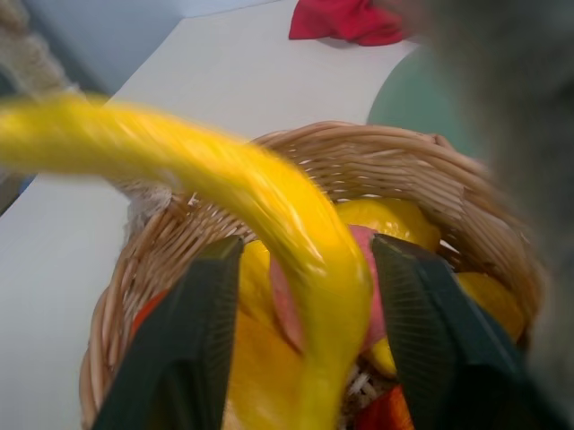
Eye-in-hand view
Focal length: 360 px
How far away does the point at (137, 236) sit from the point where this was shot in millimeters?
~190mm
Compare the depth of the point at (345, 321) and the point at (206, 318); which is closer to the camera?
the point at (206, 318)
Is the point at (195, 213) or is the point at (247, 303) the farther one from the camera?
the point at (195, 213)
